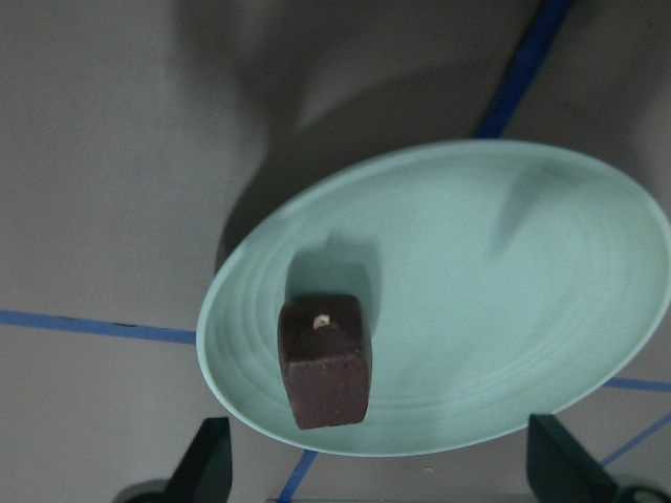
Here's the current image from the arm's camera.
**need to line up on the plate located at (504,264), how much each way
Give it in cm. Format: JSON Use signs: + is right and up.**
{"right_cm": 5.9, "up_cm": 4.7}

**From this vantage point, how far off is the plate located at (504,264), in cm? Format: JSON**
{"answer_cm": 20.8}

